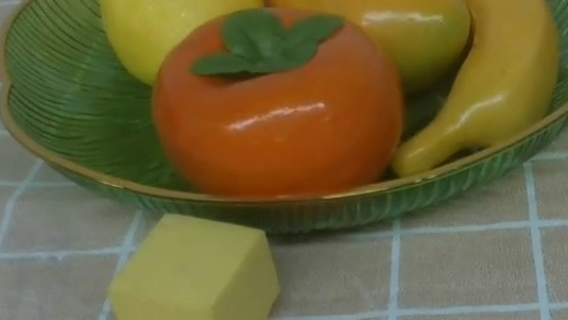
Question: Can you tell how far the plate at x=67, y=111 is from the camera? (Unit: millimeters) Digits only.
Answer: 403

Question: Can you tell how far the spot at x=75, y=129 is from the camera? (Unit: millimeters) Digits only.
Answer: 395

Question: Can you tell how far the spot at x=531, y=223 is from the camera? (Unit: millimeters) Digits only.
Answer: 326

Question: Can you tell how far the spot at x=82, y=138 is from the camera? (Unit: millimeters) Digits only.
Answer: 391

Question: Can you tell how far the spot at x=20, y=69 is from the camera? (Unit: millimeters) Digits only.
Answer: 400

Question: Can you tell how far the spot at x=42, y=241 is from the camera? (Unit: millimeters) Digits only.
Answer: 365

